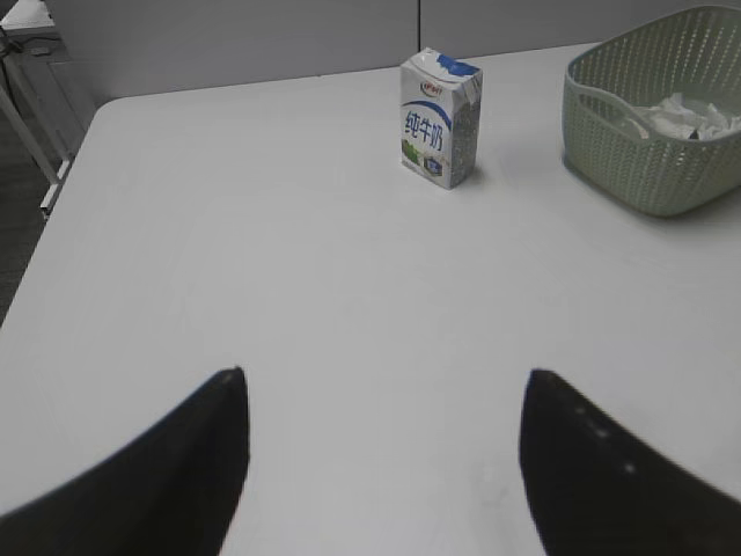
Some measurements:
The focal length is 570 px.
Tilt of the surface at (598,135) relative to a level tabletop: 81°
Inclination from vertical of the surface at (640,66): 11°
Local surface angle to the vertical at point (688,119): 90°
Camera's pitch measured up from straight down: 42°
